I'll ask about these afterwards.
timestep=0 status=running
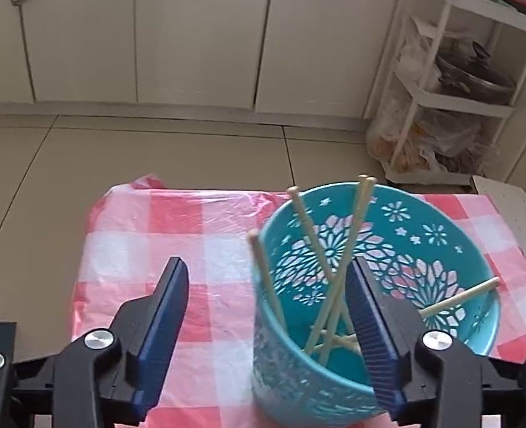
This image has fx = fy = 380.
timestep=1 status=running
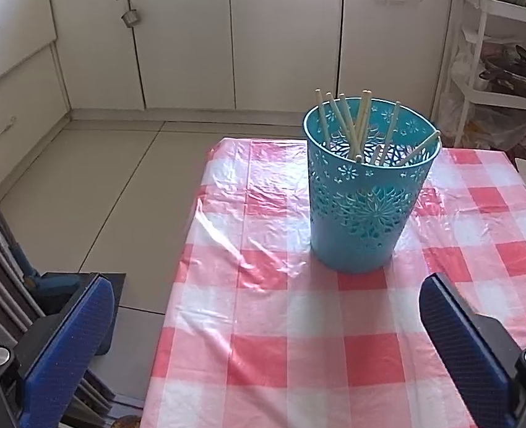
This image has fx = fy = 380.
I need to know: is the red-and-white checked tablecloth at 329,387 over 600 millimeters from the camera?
Nope.

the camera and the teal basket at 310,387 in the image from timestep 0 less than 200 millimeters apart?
Yep.

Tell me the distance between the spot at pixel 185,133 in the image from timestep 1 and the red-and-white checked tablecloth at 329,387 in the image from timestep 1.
1237 millimeters.

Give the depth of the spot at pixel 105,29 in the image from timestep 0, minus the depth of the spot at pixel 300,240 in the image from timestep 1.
467 millimeters.

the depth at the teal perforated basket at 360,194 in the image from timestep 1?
328 millimeters.

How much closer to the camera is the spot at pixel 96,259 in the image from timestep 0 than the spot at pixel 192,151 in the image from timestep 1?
998 millimeters.

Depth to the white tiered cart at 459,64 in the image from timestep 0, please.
893 millimeters.

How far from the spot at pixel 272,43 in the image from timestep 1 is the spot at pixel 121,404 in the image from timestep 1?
1136 millimeters.

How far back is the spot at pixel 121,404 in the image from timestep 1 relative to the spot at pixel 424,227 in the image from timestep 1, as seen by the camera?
234 millimeters.

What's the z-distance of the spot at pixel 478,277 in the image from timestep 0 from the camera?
192 millimeters.

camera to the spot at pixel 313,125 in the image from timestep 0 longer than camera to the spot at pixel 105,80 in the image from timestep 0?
Yep.

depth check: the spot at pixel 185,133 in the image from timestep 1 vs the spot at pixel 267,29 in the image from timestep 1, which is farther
The spot at pixel 185,133 in the image from timestep 1.

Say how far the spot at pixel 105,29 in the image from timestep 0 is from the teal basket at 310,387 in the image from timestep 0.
1065 millimeters.

